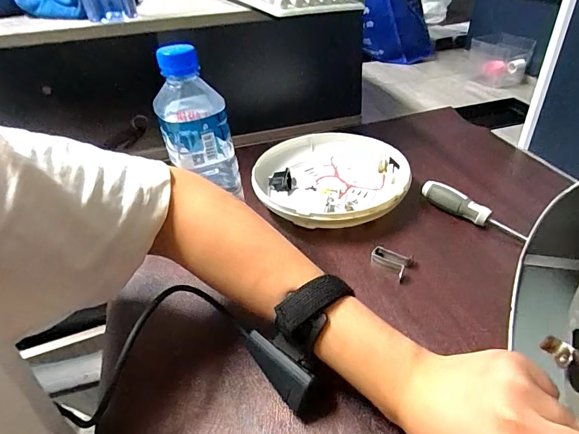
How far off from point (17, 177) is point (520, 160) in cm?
62.0

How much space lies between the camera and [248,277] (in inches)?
11.42

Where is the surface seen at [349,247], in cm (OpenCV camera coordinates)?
(7.0, 3.6, 44.3)

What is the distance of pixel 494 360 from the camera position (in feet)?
0.734

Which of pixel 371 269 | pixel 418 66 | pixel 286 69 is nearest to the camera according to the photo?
pixel 371 269

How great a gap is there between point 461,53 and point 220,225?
39.79 inches

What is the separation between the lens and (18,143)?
255 millimetres

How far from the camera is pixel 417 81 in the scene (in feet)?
2.928

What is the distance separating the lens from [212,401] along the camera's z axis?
12.39 inches

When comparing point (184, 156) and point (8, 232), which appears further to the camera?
point (184, 156)

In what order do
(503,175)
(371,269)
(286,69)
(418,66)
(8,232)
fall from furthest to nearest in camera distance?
(418,66) > (286,69) > (503,175) > (371,269) > (8,232)

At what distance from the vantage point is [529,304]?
0.288 m

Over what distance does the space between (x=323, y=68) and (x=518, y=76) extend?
0.522 m

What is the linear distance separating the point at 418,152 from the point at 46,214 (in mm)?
554

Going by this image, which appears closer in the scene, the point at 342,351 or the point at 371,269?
the point at 342,351

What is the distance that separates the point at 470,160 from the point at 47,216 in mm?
563

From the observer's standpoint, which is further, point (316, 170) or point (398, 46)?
point (398, 46)

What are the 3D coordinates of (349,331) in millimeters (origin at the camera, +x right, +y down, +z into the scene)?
(43, 81, 273)

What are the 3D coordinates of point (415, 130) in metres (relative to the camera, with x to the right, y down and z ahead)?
(0.234, -0.160, 0.702)

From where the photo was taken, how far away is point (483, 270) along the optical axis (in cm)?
39.3

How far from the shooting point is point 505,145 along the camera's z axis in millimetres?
619

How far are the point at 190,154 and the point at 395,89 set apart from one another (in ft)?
2.033

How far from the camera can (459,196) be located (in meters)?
0.467
